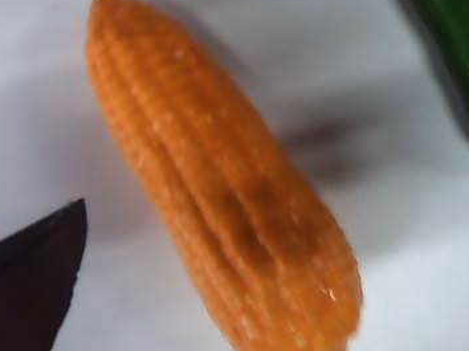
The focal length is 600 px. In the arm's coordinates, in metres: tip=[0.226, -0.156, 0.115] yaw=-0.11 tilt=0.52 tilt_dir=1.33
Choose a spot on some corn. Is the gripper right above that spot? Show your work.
Corn: pixel (265, 252)
Where the gripper would land: (283, 213)
Error right in the picture ≈ -0.005 m
Error up in the picture ≈ -0.010 m
Picture right, in the arm's axes = (cos(yaw), sin(yaw)) = (cos(-0.11), sin(-0.11)) = (0.994, -0.110)
Picture up, in the arm's axes = (-sin(yaw), cos(yaw)) = (0.110, 0.994)
Move = error right × picture right + error up × picture up = -0.005 × (0.994, -0.110) + (-0.010) × (0.110, 0.994) = (-0.006, -0.009) m
New position = tip + move = (0.226, -0.156) + (-0.006, -0.009) = (0.220, -0.165) m
Distance to move = √((-0.006)² + (-0.009)²) = 0.011 m
Lined up (within 0.02 m)? 0.011 < 0.02, so yes
